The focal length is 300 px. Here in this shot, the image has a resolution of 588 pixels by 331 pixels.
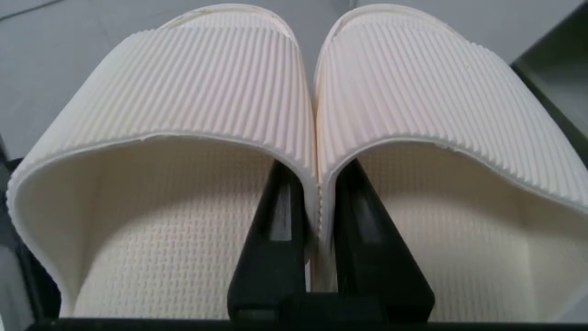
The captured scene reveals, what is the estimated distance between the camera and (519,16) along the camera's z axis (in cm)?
34.4

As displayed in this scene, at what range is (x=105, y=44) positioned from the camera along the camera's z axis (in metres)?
0.805

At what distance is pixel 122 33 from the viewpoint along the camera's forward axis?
808mm

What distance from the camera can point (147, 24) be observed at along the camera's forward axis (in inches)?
32.19
